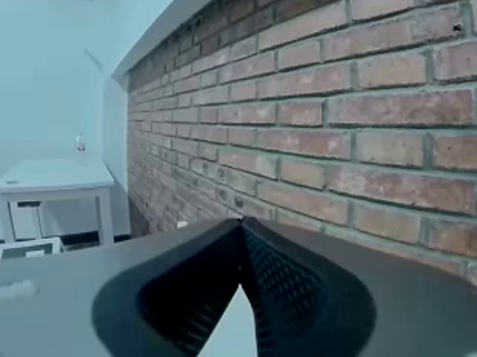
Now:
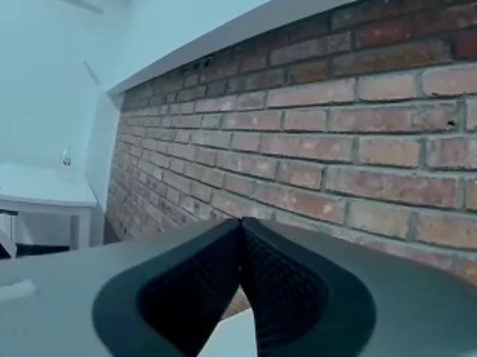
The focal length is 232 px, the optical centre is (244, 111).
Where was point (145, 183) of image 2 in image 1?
[157, 155]
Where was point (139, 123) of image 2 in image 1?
[145, 99]
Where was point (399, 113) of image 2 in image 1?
[397, 26]
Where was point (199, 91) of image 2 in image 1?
[194, 52]
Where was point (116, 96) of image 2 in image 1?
[121, 77]
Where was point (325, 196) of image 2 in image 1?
[328, 131]
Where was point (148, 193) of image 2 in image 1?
[161, 164]
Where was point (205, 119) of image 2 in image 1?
[203, 78]
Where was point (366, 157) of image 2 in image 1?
[368, 81]
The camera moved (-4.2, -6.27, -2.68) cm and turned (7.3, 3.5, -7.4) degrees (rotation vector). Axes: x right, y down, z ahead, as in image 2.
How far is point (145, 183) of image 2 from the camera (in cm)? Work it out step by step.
Match in image 1: (157, 155)
Lens distortion: too large to triangulate
Depth ≈ 107.7 cm
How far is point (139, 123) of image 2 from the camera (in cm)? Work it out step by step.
Match in image 1: (145, 99)
Lens distortion: too large to triangulate
Depth ≈ 133.0 cm
